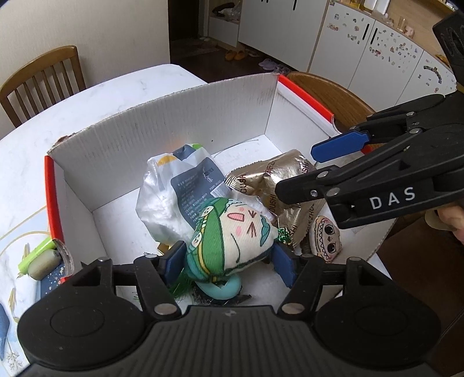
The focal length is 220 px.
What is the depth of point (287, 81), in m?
0.235
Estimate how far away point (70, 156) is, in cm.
16.4
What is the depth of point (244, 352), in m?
0.042
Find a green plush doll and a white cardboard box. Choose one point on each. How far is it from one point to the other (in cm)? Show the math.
Green plush doll: pixel (232, 235), depth ≈ 13.3 cm
White cardboard box: pixel (162, 122), depth ≈ 21.0 cm
Difference across the image ≈ 12.2 cm
Depth difference = 21.0 − 13.3 = 7.7 cm
Total distance = √(difference across the image² + depth difference²) = √(12.2² + 7.7²) = 14.4 cm
